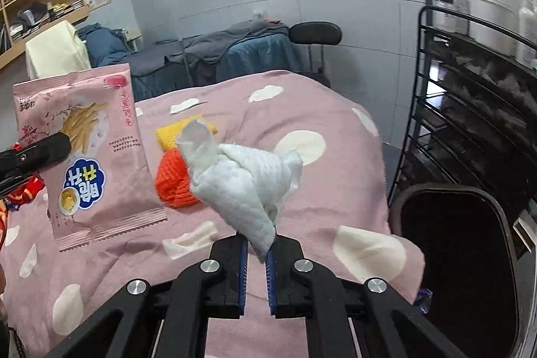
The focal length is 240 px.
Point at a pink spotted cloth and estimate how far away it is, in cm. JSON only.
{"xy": [72, 279], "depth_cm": 19.7}
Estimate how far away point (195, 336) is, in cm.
4.9
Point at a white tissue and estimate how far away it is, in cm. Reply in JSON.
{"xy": [245, 183], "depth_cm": 9.4}
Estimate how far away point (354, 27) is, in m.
1.035
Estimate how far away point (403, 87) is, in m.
1.045
